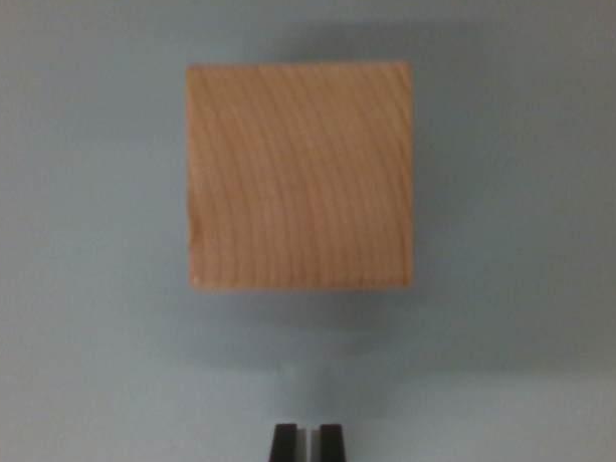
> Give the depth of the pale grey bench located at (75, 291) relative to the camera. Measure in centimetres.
Roughly 16 centimetres from the viewpoint.
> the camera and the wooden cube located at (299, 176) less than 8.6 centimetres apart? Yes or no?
no
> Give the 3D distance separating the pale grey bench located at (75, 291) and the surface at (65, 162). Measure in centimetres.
Somewhere around 3 centimetres.
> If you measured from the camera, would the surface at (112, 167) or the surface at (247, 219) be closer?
The surface at (247, 219), I think.
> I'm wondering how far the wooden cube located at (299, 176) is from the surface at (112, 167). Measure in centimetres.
Looks like 7 centimetres.
